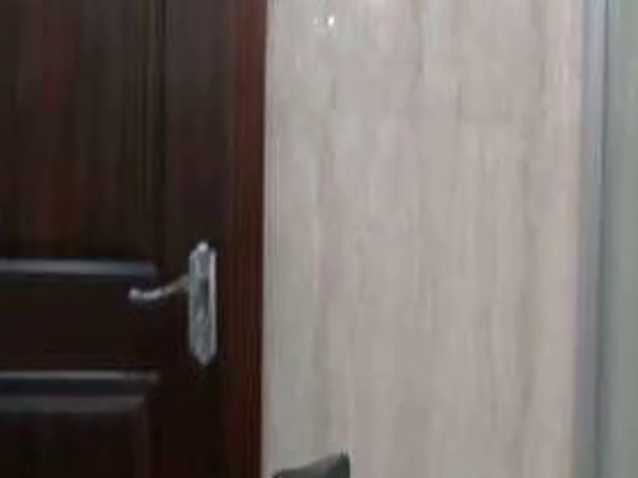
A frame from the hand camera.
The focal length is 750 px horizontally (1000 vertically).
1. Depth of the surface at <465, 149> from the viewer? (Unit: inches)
It's 45.9 in away.
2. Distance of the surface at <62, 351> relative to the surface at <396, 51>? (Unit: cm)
Somewhere around 66.0 cm.
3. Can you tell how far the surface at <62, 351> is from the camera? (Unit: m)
Somewhere near 1.340 m.
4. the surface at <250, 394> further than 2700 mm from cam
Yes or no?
No.
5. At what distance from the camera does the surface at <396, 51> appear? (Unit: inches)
That's 45.8 in.
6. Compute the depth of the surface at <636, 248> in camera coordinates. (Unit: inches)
Roughly 45.1 in from the viewpoint.
